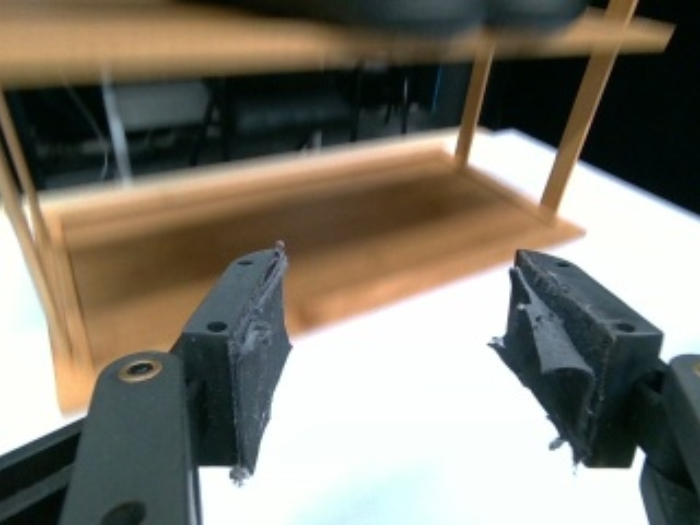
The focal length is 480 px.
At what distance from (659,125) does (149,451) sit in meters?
1.35

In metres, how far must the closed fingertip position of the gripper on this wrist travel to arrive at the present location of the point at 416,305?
0.26

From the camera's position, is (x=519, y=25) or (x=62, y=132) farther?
(x=62, y=132)

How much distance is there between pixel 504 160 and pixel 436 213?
8.00 inches

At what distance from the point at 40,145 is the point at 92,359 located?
6.296 feet

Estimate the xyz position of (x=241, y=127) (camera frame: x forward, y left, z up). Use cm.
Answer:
(137.1, 31.0, 38.7)

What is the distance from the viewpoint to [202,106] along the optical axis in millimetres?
1641

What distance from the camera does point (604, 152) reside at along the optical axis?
1.25 metres

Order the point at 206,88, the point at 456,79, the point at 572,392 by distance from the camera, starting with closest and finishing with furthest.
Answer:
the point at 572,392, the point at 206,88, the point at 456,79

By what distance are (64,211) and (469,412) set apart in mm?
375

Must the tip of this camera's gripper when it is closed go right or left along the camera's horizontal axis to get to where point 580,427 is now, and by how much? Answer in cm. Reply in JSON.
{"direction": "right", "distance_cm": 2.6}

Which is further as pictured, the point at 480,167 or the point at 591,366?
the point at 480,167

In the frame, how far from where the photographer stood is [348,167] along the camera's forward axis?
549 mm

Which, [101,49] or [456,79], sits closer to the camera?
[101,49]

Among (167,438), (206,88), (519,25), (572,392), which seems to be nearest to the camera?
(167,438)

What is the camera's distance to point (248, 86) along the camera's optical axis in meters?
1.43

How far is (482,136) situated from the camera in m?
0.69

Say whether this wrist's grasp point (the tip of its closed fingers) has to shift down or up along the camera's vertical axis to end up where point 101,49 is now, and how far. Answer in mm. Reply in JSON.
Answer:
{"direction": "up", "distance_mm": 91}

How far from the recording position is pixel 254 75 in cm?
146.1

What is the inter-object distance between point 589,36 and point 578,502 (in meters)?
0.30

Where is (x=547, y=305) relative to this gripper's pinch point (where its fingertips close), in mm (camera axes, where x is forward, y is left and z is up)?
(-24, -26, -1)

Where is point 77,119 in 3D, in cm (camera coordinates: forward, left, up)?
(178.0, 101.4, 53.5)

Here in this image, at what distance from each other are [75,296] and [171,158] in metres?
1.64

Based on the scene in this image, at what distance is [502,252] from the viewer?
0.42 m

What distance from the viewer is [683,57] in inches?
41.19

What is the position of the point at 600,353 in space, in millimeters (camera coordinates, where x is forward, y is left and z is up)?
(72, -38, -14)

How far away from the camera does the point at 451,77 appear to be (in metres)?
1.83
